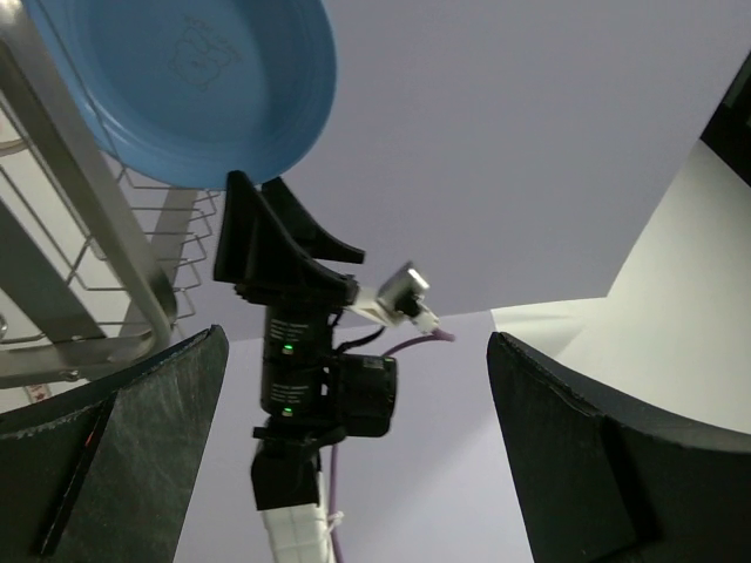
Move the dish rack at (102, 243), not the camera: which way, horizontally, gets it centred in the image?
Answer:
Right
depth relative to the camera, the blue plate at (204, 88) vs the dish rack at (102, 243): farther or closer?
Answer:
Farther
Please say which way the blue plate at (204, 88) must be moved horizontally for it to be centred in this photo.
Answer:
Right
